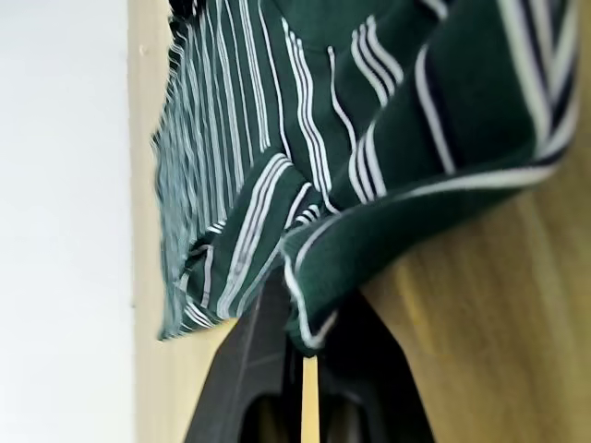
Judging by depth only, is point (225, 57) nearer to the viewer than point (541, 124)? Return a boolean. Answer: False
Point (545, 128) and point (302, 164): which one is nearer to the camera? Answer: Point (545, 128).
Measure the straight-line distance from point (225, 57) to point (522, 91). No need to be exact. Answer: 19 cm.
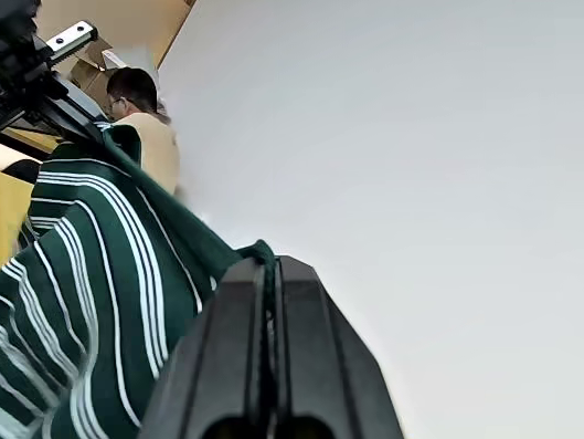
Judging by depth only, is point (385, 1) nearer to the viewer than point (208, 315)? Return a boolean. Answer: False
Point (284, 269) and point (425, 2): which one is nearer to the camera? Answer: Point (284, 269).
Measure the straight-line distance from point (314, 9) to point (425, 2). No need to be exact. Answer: 38 cm.
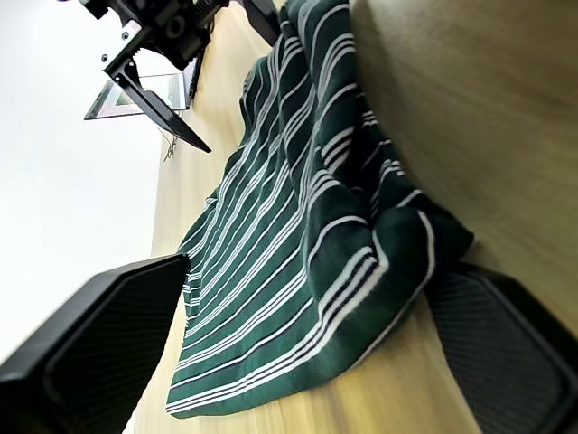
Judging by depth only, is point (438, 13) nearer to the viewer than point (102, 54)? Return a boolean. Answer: True
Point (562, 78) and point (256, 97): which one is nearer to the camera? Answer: Point (562, 78).
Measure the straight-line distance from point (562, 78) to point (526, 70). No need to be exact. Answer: 1 cm.
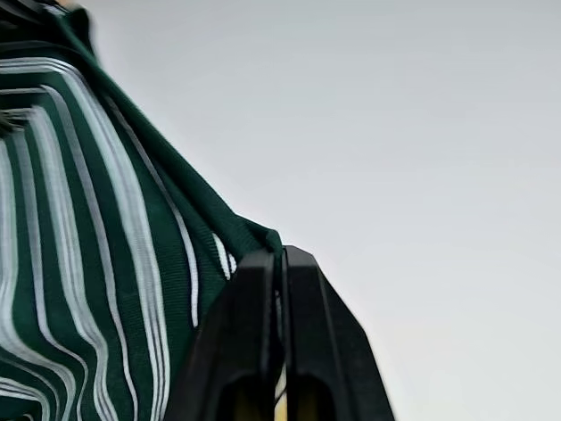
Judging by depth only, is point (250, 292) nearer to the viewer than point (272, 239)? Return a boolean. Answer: True
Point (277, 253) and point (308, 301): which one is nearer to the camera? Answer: Point (308, 301).
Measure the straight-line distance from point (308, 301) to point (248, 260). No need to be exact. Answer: 2 cm.
